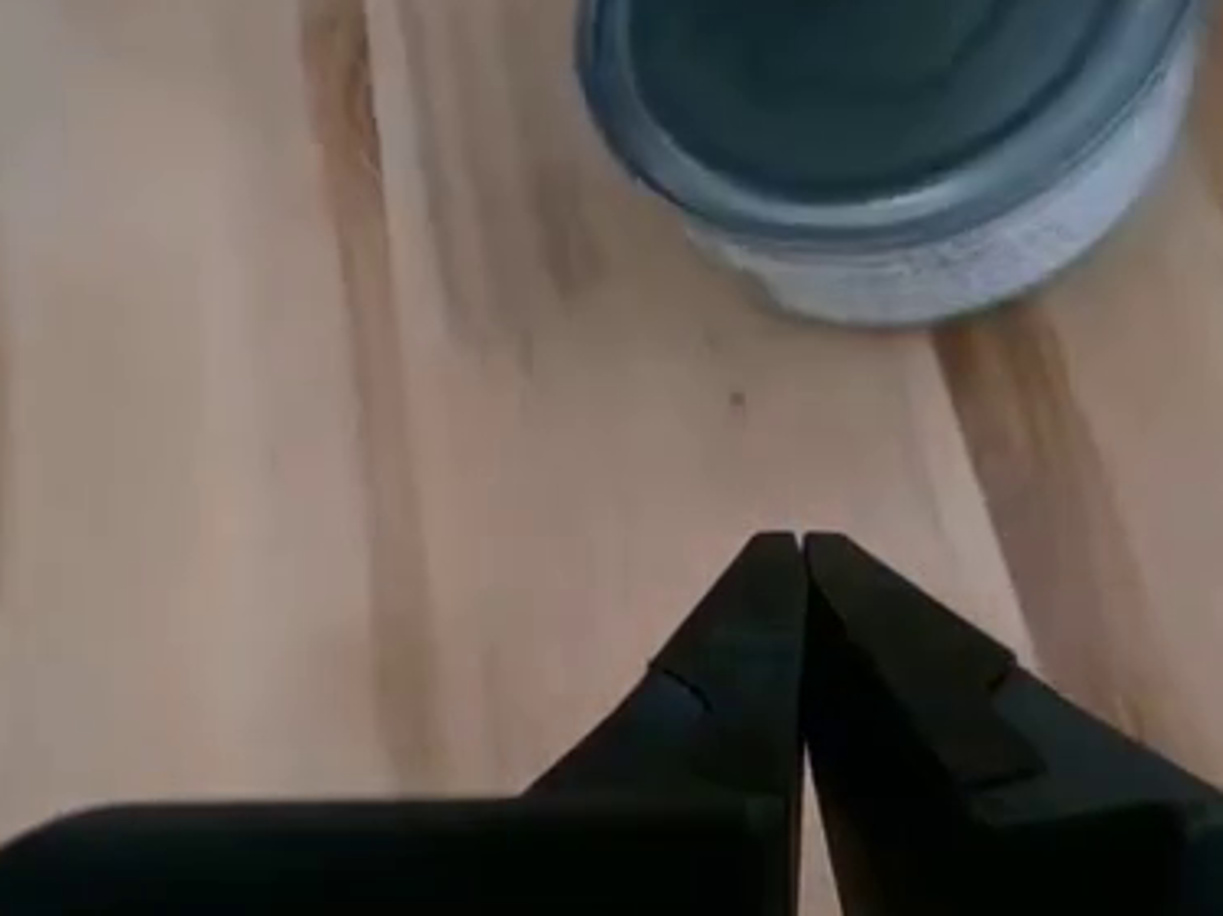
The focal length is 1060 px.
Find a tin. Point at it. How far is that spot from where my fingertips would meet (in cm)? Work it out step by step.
Where the fingertips would meet: at (816, 577), depth ≈ 10.9 cm
Tin: at (907, 50), depth ≈ 13.7 cm
Ahead = object depth − fingertip depth = 13.7 − 10.9 = 2.8 cm
Right of the fingertips ≈ 1.4 cm
Down from the fingertips ≈ -6.3 cm
Straight-line distance = √(ahead² + right² + down²) = √(2.8² + 1.4² + (-6.3)²) = 7.0 cm
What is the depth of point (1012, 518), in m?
0.147
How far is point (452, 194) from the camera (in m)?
0.201
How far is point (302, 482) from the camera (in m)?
0.192
